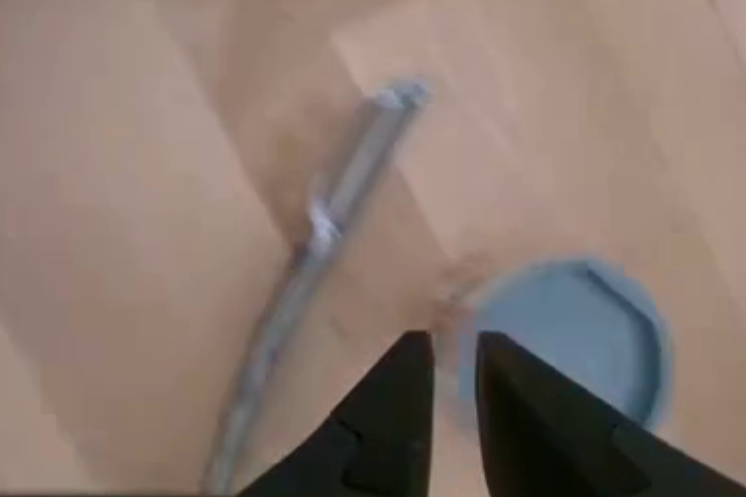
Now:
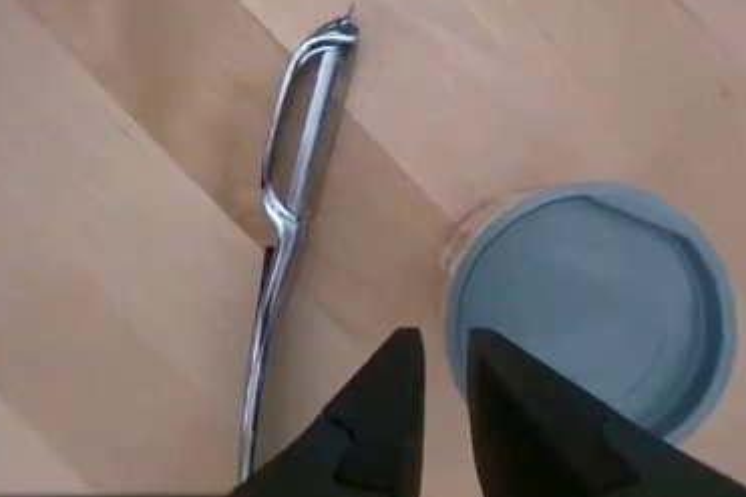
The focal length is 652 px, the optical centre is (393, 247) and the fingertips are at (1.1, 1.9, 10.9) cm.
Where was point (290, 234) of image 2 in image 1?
[325, 239]
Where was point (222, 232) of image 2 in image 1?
[260, 221]
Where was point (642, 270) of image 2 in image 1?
[600, 328]
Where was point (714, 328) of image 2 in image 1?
[653, 384]
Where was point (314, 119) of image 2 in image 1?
[370, 155]
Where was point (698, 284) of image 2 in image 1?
[651, 350]
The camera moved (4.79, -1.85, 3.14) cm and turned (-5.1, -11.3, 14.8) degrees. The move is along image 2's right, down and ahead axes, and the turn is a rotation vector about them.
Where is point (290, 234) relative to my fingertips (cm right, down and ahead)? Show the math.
In image 1: (325, 239)
Lens distortion: small
With the camera's turn undone = (325, 239) rotated by (5.1, 11.3, -14.8) degrees = (445, 182)
Parallax in x = 445 − 290 = 155 px
Pixels from centre = 445 − 393 = 52 px
Depth = (focal length × move right − pixels from centre × move ahead) ÷ parallax = (652 × 4.79 − 52 × 3.14) ÷ 155 = (3123.08 − 163.28) ÷ 155 = 2959.8 ÷ 155 = 19.1 cm
Right of the camera = (x − centre x) × depth ÷ focal length = (290 − 393) × 19.1 ÷ 652 = -3.0 cm
Down from the camera = (y − centre y) × depth ÷ focal length = (234 − 247) × 19.1 ÷ 652 = -0.4 cm
Offset = (right, down, depth) − fingertips = (-3.0, -0.4, 19.1) − (1.1, 1.9, 10.9) = (-4.1, -2.3, 8.2) cm
Between the fingers? no
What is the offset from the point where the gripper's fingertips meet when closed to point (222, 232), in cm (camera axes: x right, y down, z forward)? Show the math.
In image 1: (260, 221)
Lens distortion: small
With the camera's turn undone = (260, 221) rotated by (5.1, 11.3, -14.8) degrees = (379, 182)
Parallax in x = 379 − 222 = 157 px
Pixels from centre = 379 − 393 = -14 px
Depth = (focal length × move right − pixels from centre × move ahead) ÷ parallax = (652 × 4.79 − (-14) × 3.14) ÷ 157 = (3123.08 − (-43.96)) ÷ 157 = 3167.04 ÷ 157 = 20.2 cm
Right of the camera = (x − centre x) × depth ÷ focal length = (222 − 393) × 20.2 ÷ 652 = -5.3 cm
Down from the camera = (y − centre y) × depth ÷ focal length = (232 − 247) × 20.2 ÷ 652 = -0.5 cm
Offset = (right, down, depth) − fingertips = (-5.3, -0.5, 20.2) − (1.1, 1.9, 10.9) = (-6.4, -2.4, 9.3) cm
Between the fingers? no
